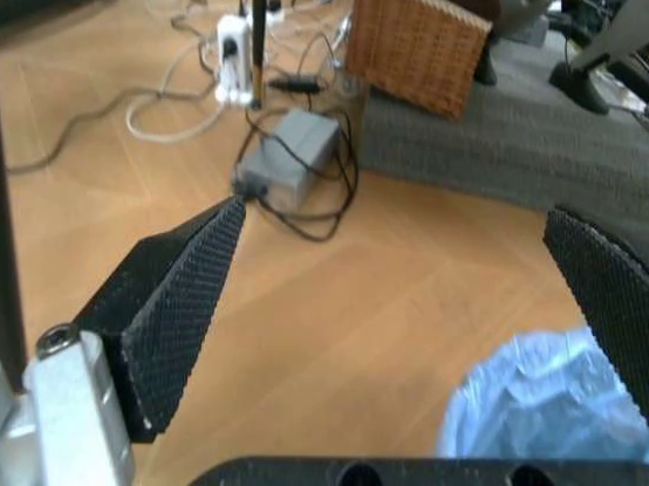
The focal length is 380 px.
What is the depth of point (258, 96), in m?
1.004
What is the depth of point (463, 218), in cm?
82.0
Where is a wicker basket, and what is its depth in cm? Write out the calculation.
Location: (416, 46)
Edge pixels: (353, 20), (475, 70)
Apparent span = √((475 - 353)² + (70 - 20)²) = 132 px
Real span ≈ 27.8 cm
Depth = focal length × real span / apparent span = 380 × 27.8 / 132 = 80.0 cm
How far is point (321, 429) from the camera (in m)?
0.480
